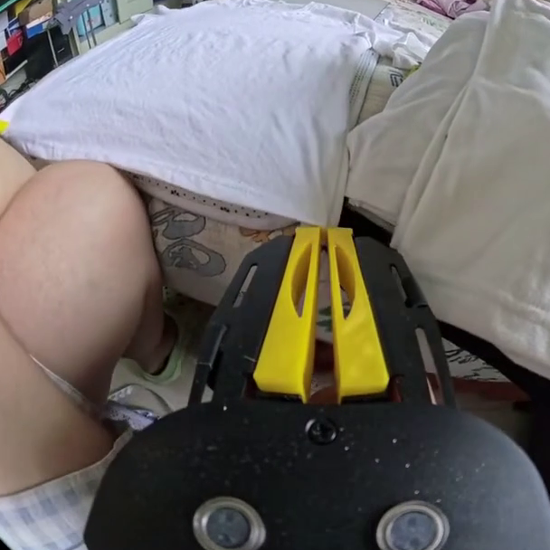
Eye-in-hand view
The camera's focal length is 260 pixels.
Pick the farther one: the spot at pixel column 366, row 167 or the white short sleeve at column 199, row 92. white short sleeve at column 199, row 92
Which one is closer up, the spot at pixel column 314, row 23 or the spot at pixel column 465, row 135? spot at pixel column 465, row 135
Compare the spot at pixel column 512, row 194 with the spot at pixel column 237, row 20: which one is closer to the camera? spot at pixel column 512, row 194
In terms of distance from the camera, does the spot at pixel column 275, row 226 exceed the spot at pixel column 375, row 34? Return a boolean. False
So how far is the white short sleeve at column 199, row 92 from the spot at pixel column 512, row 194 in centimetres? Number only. 31.9
